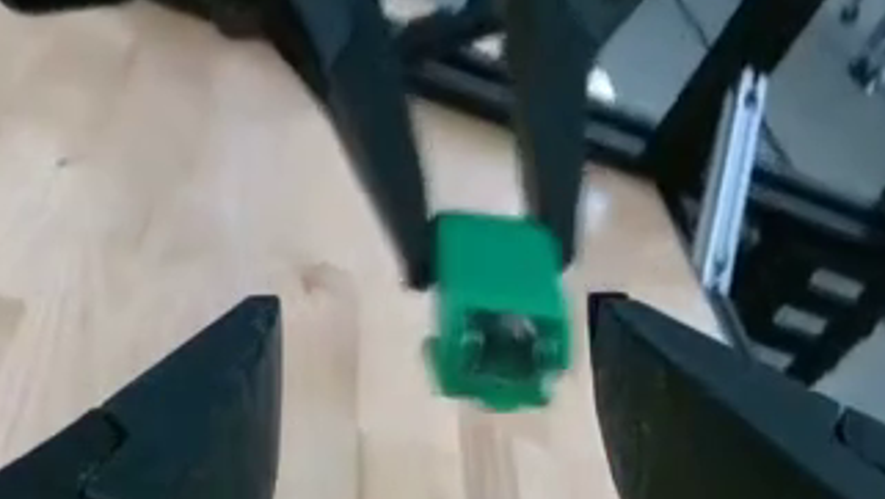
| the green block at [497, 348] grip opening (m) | 0.017 |
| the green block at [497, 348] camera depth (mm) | 117 |
